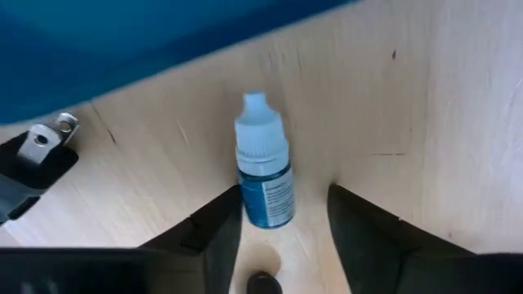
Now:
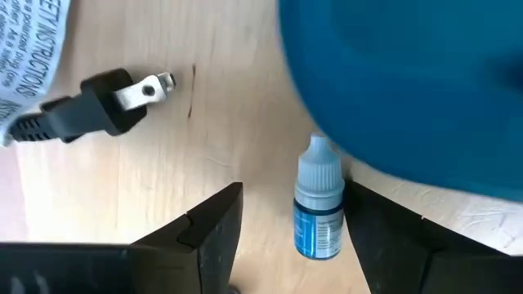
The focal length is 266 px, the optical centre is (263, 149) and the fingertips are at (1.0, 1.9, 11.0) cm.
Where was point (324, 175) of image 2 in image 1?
[266, 137]
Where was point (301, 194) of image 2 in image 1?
[244, 162]
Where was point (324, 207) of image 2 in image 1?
[270, 172]
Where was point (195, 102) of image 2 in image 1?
[111, 127]
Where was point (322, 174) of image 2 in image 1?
[264, 136]
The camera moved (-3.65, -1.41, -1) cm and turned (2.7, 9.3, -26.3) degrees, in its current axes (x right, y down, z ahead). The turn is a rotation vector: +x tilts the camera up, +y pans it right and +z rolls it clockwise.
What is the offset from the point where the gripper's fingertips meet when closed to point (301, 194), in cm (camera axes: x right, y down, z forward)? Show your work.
In image 1: (244, 162)
Lens distortion: small
With the camera's turn undone = (244, 162) rotated by (-2.7, -9.3, 26.3) degrees = (194, 155)
Shift in x = 194 - 301 = -107 px
Pixels from centre = 194 - 263 = -69 px
Depth = (focal length * move right - pixels from centre * move ahead) / shift = (266 * (-3.65) - (-69) * (-1)) / (-107) = (-970.9 - 69) / (-107) = -1039.9 / (-107) = 9.7 cm
Right of the camera = (x - centre x) * depth / focal length = (301 - 263) * 9.7 / 266 = 1.4 cm
Down from the camera = (y - centre y) * depth / focal length = (194 - 149) * 9.7 / 266 = 1.6 cm
Offset = (right, down, depth) - fingertips = (1.4, 1.6, 9.7) - (1.0, 1.9, 11.0) = (0.4, -0.3, -1.3) cm
Between the fingers? yes
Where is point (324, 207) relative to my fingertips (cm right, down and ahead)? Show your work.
In image 1: (270, 172)
Lens distortion: small
With the camera's turn undone = (270, 172) rotated by (-2.7, -9.3, 26.3) degrees = (214, 175)
Shift in x = 214 - 324 = -110 px
Pixels from centre = 214 - 263 = -49 px
Depth = (focal length * move right - pixels from centre * move ahead) / shift = (266 * (-3.65) - (-49) * (-1)) / (-110) = (-970.9 - 49) / (-110) = -1019.9 / (-110) = 9.3 cm
Right of the camera = (x - centre x) * depth / focal length = (324 - 263) * 9.3 / 266 = 2.1 cm
Down from the camera = (y - centre y) * depth / focal length = (207 - 149) * 9.3 / 266 = 2.0 cm
Offset = (right, down, depth) - fingertips = (2.1, 2.0, 9.3) - (1.0, 1.9, 11.0) = (1.1, 0.1, -1.7) cm
Between the fingers? yes
